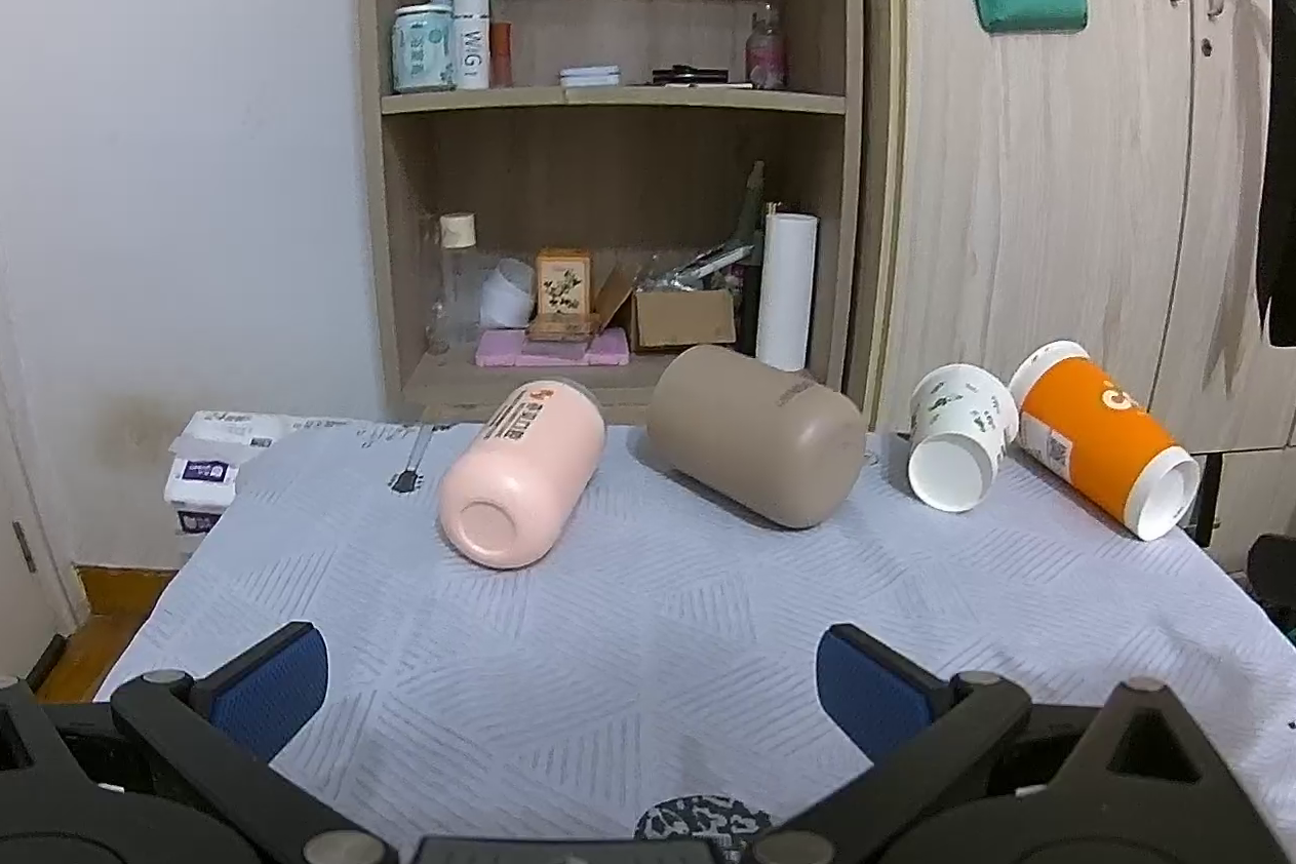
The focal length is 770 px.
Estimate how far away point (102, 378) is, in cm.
116.4
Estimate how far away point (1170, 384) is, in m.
0.697
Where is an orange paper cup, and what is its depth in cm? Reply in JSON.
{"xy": [1102, 455], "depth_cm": 37.7}
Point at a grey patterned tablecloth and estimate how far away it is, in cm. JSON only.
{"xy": [656, 639], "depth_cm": 31.5}
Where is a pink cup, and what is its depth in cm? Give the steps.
Pixel: (522, 472)
Edges: (469, 443), (576, 503)
Span in the image = sqrt((576 - 469)**2 + (503 - 443)**2) = 123 px
True span ~ 5.9 cm
Distance = focal length * true span / span in the image = 770 * 5.9 / 123 = 36.9 cm
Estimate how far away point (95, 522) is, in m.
1.293
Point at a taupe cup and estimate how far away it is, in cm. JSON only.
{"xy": [753, 449], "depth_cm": 37.3}
